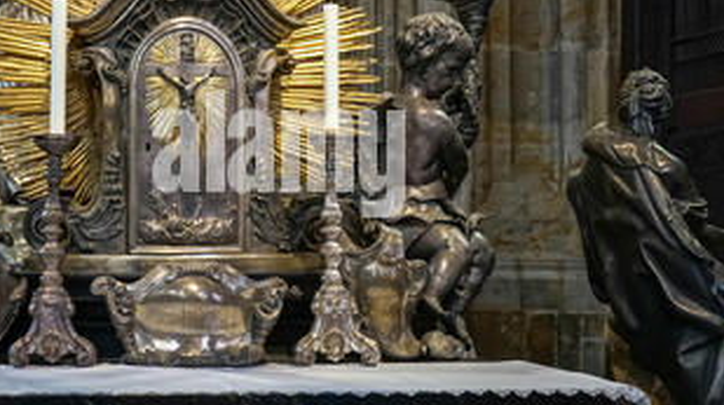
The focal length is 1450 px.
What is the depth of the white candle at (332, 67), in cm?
354.1
